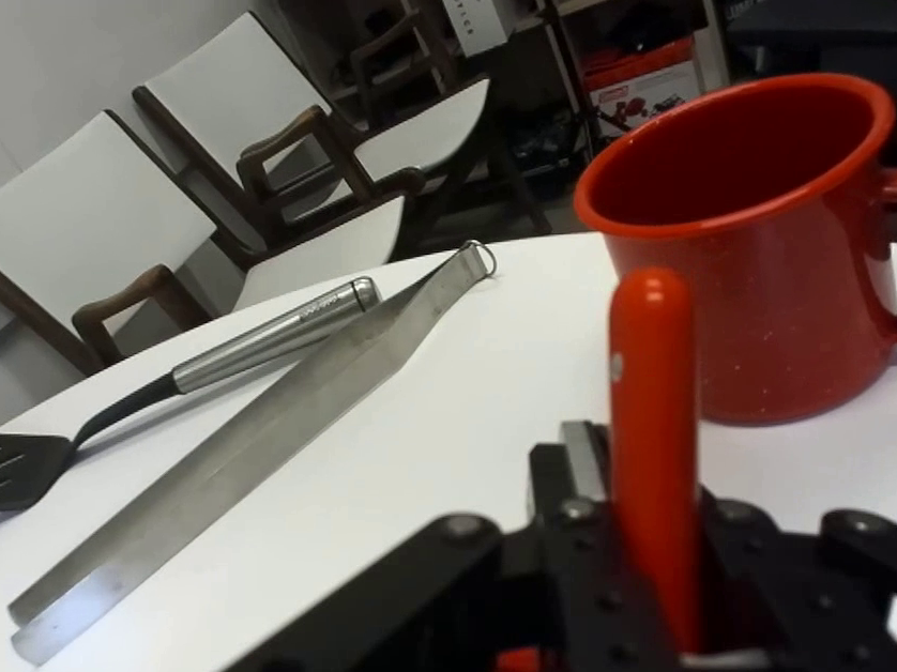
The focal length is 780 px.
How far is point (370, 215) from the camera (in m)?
1.559
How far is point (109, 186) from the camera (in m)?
1.592
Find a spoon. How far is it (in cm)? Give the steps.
Location: (653, 427)
Edge pixels: (611, 462), (697, 460)
Size in pixels = sqrt((697 - 611)^2 + (462 - 460)^2) = 86 px
Real size ≈ 1.3 cm
Distance from the camera = focal length * real size / size in pixels = 780 * 1.3 / 86 = 11.8 cm
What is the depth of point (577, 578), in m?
0.103
